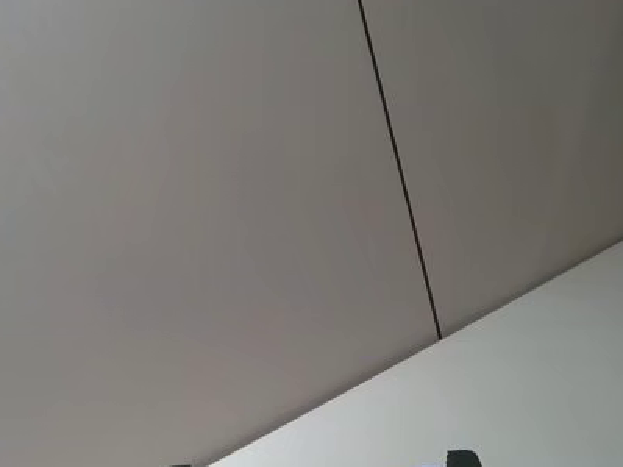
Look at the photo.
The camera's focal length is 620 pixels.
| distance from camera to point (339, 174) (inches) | 23.0 |
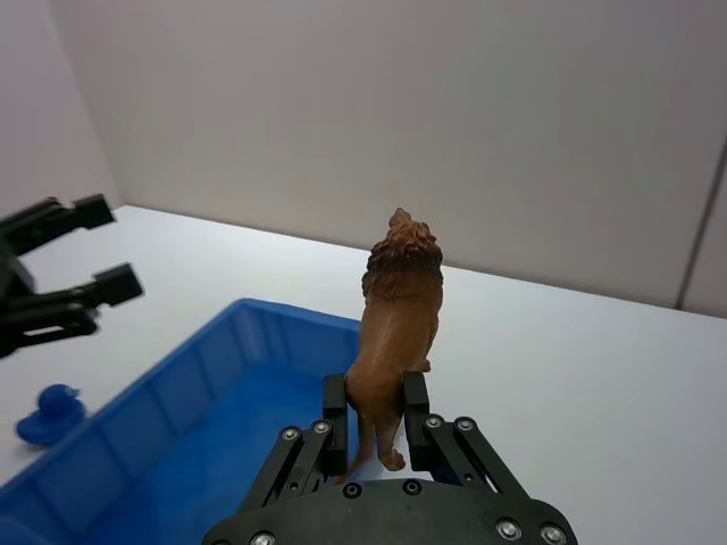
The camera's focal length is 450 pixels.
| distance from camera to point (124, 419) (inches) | 13.1 |
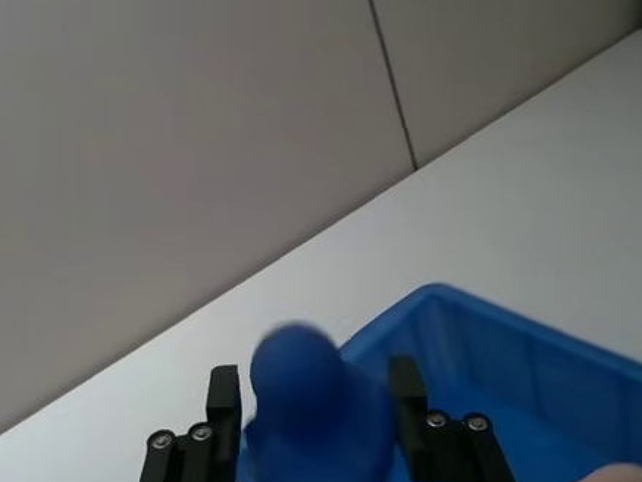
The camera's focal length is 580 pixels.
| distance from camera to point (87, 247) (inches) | 18.1 |
